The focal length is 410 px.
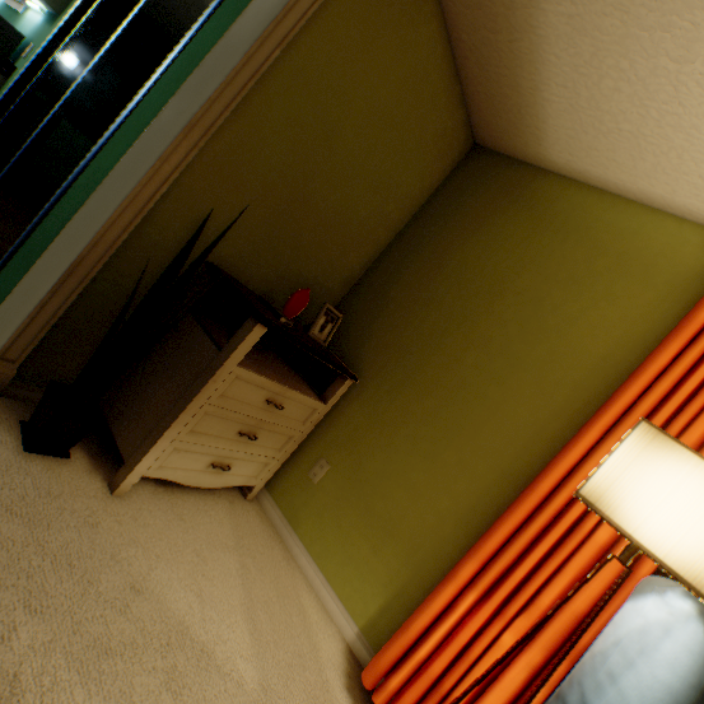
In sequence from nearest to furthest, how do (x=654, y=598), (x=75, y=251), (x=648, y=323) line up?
(x=654, y=598) → (x=75, y=251) → (x=648, y=323)

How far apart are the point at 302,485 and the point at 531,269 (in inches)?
66.9

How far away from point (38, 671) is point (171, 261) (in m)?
1.36

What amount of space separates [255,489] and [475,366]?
1.38m

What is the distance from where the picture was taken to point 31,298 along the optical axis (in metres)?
1.50

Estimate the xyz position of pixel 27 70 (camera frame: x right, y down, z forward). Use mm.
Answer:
(-2291, -1985, 2723)

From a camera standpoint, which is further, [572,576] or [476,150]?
[476,150]

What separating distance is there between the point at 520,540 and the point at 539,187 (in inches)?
71.1

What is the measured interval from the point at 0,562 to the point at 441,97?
8.62ft

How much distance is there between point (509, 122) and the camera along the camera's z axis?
7.08ft

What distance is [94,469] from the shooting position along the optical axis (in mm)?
1652

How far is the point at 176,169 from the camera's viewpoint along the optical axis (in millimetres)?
1489

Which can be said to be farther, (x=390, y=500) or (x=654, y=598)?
(x=390, y=500)

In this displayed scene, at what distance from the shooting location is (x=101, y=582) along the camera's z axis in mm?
1290

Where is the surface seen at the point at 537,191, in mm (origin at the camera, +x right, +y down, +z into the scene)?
(1030, -896, 2258)

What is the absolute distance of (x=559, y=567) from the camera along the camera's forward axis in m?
1.63

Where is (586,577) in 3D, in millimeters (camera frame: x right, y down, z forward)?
(610, 586, 1110)

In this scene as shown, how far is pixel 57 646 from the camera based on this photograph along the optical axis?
3.50ft

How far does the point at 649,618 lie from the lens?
1126 millimetres

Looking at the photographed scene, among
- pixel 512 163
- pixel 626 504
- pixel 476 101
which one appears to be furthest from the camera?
pixel 512 163

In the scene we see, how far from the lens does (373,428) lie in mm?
2229

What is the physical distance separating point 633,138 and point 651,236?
475 mm

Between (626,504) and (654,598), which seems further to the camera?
(654,598)
